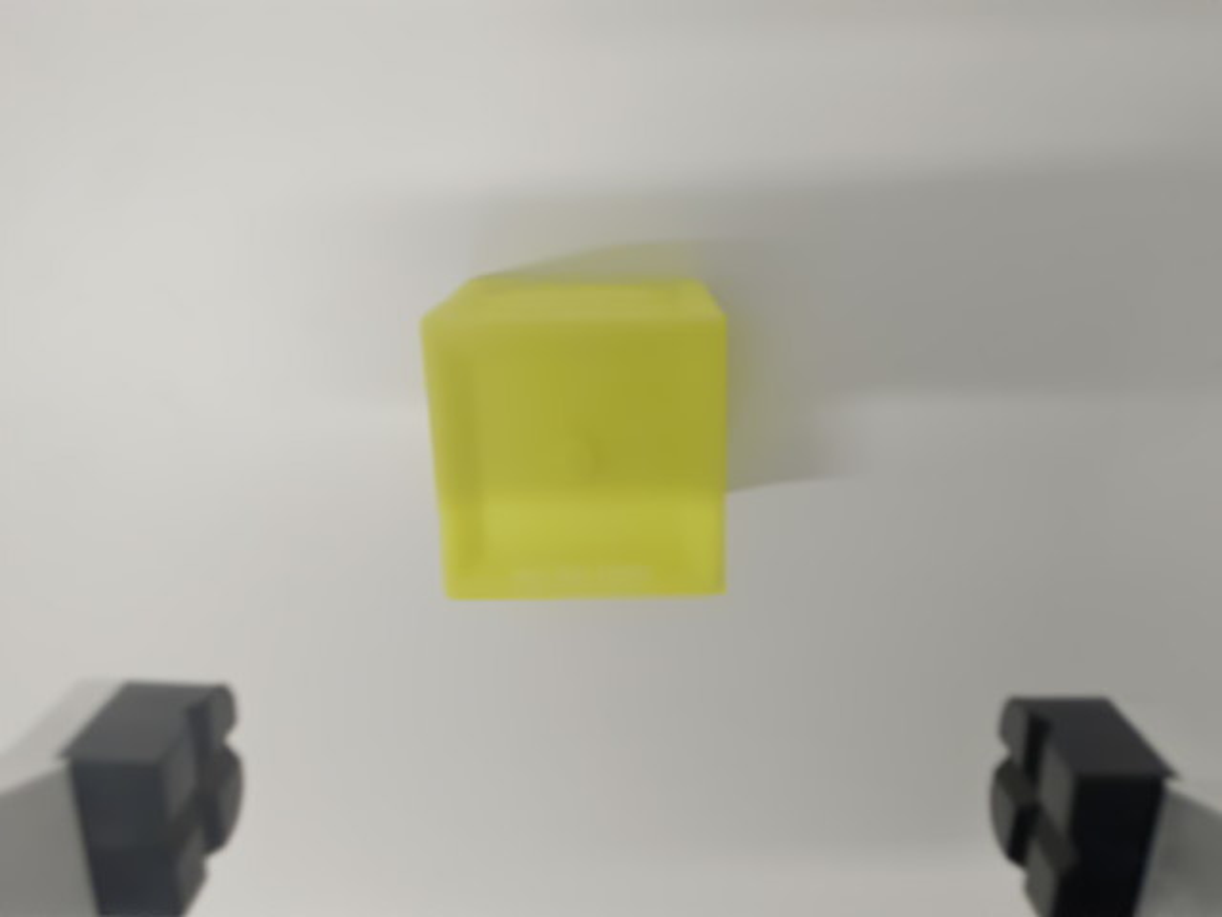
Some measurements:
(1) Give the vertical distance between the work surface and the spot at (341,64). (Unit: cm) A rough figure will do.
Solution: 0
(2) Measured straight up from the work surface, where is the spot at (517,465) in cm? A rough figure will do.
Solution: 5
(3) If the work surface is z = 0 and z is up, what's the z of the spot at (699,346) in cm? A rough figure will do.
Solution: 5
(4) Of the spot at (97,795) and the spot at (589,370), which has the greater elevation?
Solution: spot at (97,795)
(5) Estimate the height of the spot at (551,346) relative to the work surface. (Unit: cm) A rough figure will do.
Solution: 5
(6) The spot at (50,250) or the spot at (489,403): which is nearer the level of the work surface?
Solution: spot at (50,250)
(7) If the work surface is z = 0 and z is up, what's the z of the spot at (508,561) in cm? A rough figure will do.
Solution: 5
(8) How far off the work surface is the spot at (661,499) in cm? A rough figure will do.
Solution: 5
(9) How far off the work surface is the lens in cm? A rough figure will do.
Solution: 22
